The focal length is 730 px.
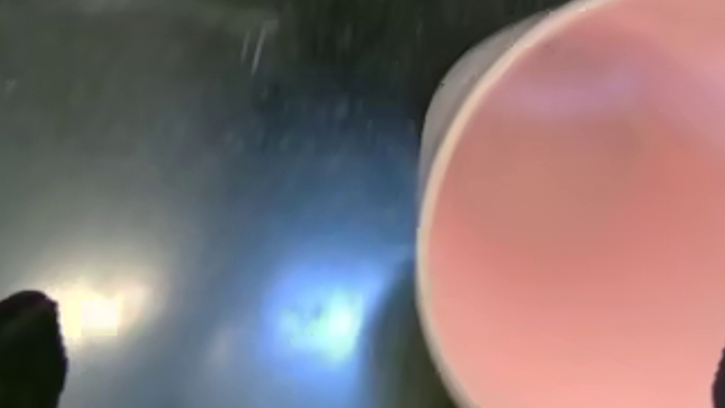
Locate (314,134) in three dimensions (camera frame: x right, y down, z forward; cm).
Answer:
(-1.2, -1.8, 18.1)

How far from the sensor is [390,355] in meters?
0.195

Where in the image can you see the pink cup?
(690,219)

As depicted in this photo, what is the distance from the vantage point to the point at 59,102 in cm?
17.3

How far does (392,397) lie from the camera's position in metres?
0.198

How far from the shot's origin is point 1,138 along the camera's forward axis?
0.174 m

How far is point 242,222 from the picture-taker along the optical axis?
184mm

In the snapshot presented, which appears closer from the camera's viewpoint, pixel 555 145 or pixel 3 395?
pixel 3 395

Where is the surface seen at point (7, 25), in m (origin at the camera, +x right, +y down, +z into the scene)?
(-0.084, -0.042, 0.168)

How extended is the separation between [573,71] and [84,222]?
0.127 m

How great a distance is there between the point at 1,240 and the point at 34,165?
0.067 feet

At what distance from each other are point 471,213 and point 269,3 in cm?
7.2

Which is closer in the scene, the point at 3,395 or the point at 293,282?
the point at 3,395

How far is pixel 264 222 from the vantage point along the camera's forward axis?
0.184 meters

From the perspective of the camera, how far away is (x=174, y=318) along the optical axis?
0.187 meters

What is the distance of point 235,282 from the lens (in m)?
0.187

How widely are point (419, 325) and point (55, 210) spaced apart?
0.096 m

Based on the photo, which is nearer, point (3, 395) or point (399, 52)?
point (3, 395)
